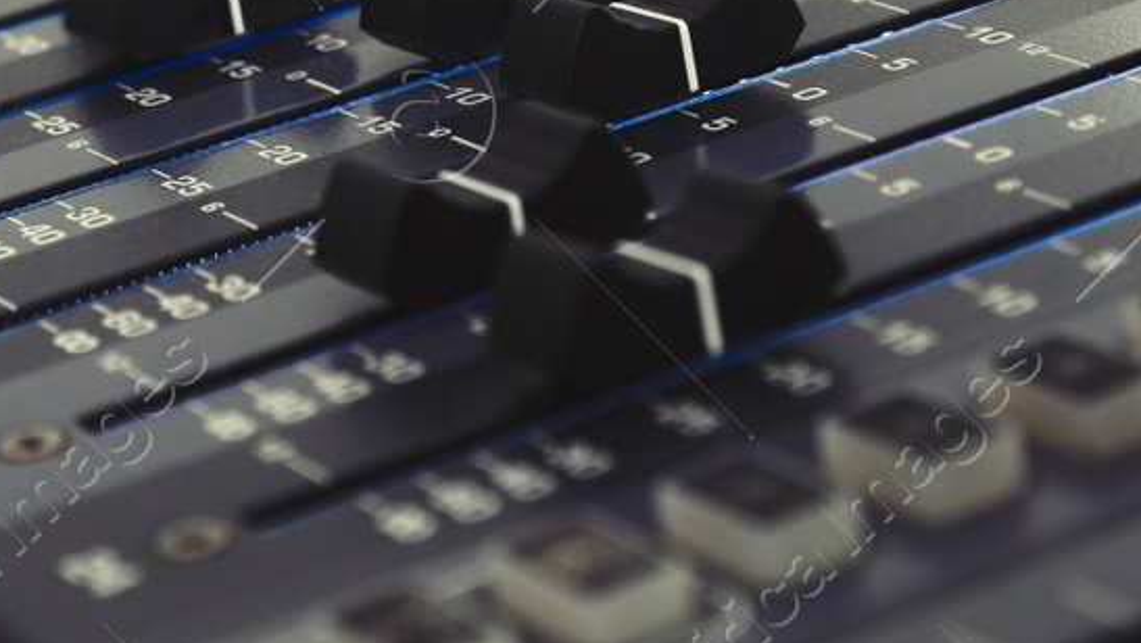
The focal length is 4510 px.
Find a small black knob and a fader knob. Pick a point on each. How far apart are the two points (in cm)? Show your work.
Small black knob: at (474, 207), depth ~ 29.4 cm
Fader knob: at (668, 287), depth ~ 28.4 cm
Offset in the image plane ~ 1.2 cm
Depth offset = 29.4 - 28.4 = 1.0 cm
Distance = sqrt(offset in the image plane**2 + depth offset**2) = sqrt(1.2**2 + 1.0**2) = 1.6 cm
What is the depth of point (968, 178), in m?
0.300
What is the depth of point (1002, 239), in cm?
29.4
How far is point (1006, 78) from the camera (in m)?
0.311
